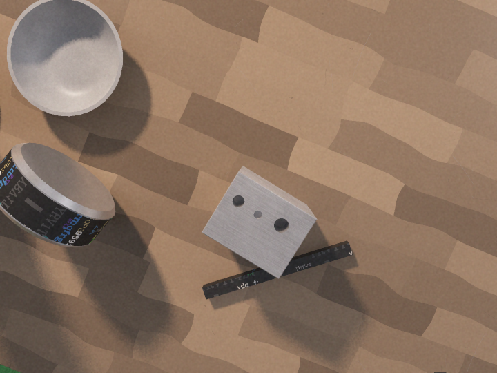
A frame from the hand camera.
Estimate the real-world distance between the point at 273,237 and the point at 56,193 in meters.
approx. 0.147 metres
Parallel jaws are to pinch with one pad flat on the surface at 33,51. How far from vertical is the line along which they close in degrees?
approx. 45 degrees
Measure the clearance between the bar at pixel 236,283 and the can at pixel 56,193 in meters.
approx. 0.095 metres
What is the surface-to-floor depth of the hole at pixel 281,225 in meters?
approx. 0.020 metres
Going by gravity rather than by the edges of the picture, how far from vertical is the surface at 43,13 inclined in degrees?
approx. 32 degrees
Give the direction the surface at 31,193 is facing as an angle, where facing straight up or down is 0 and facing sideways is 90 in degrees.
approx. 1 degree
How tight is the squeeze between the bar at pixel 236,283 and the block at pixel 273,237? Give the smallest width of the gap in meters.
approx. 0.007 metres
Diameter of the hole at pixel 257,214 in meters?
approx. 0.006 metres
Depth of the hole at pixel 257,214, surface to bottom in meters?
approx. 0.004 metres
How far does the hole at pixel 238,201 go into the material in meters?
approx. 0.013 metres
